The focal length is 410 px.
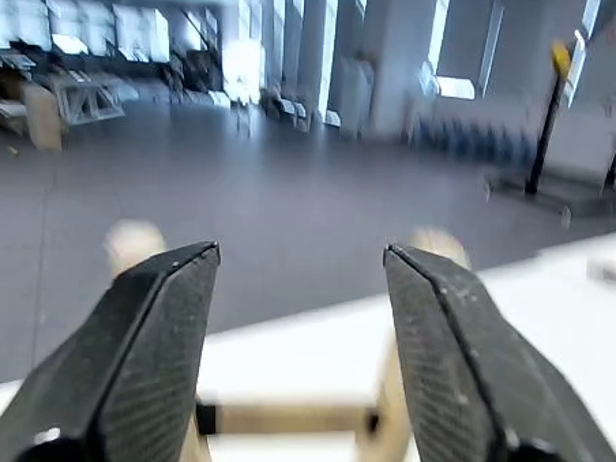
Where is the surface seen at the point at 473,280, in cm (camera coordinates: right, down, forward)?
(2.9, 0.9, 7.2)

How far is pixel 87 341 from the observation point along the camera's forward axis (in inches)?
2.36

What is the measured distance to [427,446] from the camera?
70mm

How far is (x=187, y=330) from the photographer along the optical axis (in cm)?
7.8

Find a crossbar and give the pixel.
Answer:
(282,417)

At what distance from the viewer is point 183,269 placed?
0.079 metres

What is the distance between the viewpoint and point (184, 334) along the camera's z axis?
0.252 feet

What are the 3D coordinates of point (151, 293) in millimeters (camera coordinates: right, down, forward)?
(-26, 10, 69)

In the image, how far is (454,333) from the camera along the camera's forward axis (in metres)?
0.061

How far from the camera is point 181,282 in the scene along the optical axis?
3.04 inches

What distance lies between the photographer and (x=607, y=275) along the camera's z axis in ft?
2.492
